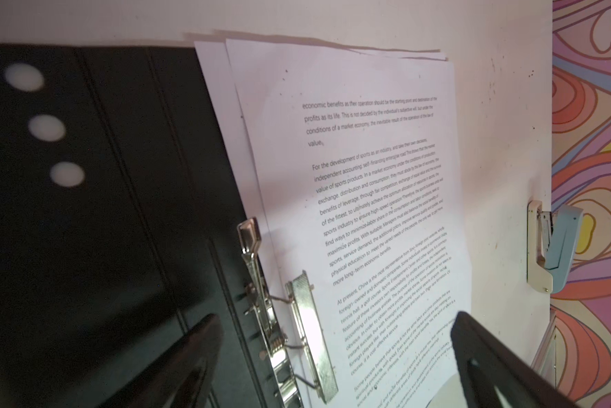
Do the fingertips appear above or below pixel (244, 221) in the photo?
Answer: below
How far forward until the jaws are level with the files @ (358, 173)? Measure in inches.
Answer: 3.5 inches
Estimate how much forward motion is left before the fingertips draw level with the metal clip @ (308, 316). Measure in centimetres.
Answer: 3.4 centimetres
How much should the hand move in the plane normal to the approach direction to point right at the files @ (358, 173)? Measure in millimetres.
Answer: 19 millimetres to the right, 29 millimetres up
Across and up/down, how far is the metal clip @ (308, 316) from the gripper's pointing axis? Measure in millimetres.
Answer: 14 millimetres to the left, 36 millimetres down
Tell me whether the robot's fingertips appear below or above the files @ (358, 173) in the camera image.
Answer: below
